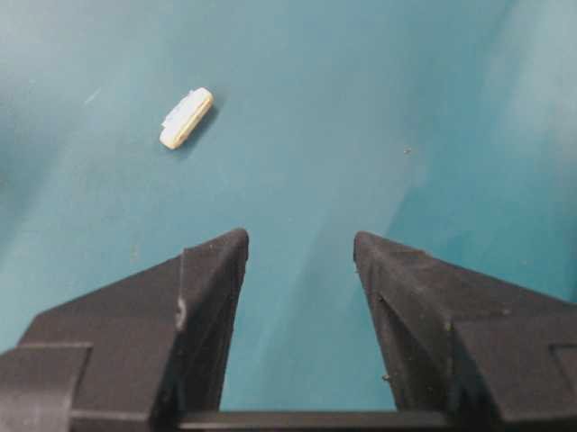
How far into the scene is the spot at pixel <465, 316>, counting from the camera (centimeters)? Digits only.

8.1

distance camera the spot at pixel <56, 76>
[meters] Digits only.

0.210

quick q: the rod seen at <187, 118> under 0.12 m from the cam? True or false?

False

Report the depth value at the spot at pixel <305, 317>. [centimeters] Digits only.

20.3

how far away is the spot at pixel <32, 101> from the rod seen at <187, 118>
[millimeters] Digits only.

55

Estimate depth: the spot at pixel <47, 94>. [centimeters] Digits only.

20.8

